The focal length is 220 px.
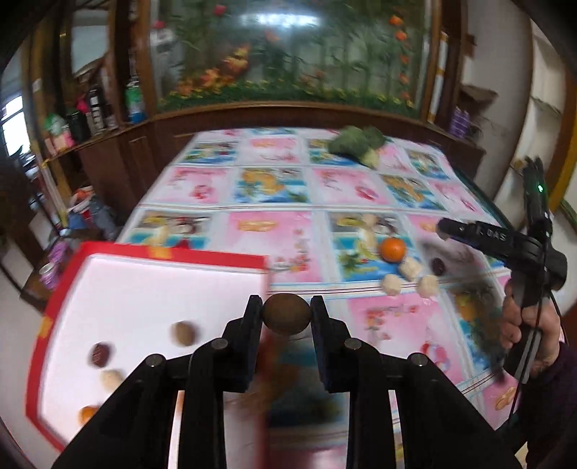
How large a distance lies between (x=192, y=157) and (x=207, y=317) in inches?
15.95

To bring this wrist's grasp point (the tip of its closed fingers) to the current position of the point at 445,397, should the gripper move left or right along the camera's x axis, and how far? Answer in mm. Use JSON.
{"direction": "right", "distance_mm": 52}

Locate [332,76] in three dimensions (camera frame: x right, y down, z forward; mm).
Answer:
(280, -1015, 1043)

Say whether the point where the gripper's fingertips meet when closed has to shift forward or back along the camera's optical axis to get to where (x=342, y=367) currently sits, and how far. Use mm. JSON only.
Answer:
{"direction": "back", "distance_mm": 60}

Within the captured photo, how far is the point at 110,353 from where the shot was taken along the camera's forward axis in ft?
0.492

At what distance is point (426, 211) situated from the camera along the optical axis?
35.5 cm

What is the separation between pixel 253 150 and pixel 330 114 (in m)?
0.907

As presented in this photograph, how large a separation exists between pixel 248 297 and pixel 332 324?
14.3 cm

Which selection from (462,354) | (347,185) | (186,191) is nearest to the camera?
(462,354)

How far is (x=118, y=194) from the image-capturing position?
4.012 feet

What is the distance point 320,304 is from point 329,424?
0.406 feet

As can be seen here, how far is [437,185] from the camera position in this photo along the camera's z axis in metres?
0.441

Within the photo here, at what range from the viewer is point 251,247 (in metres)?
0.279

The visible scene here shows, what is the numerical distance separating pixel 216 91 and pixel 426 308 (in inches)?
55.05

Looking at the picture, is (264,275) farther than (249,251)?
No

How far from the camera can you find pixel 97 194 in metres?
1.189

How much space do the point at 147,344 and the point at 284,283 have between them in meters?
0.161

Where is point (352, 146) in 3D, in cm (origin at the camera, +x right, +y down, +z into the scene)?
(15.1, -22.1, 45.2)

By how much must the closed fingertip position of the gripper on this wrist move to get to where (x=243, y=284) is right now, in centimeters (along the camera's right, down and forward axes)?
(-4.5, 0.8, 10.2)

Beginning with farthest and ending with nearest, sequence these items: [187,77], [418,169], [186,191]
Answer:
1. [187,77]
2. [418,169]
3. [186,191]

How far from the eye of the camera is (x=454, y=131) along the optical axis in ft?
3.497

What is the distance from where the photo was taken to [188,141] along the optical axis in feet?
3.920

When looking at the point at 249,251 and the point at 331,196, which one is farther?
the point at 331,196

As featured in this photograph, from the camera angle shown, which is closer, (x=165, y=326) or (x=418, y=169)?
(x=165, y=326)

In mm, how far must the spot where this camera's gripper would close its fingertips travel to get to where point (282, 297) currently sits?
14

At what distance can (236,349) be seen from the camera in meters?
0.079

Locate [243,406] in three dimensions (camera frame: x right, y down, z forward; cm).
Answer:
(-3.1, 12.0, 13.1)
